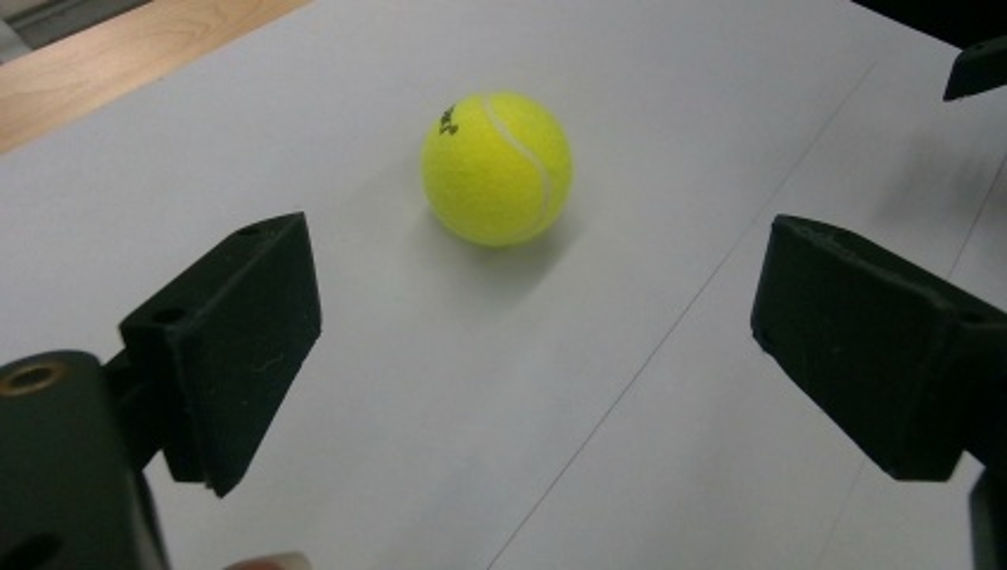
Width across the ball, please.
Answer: 0.063 meters
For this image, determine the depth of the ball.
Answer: 0.198 meters
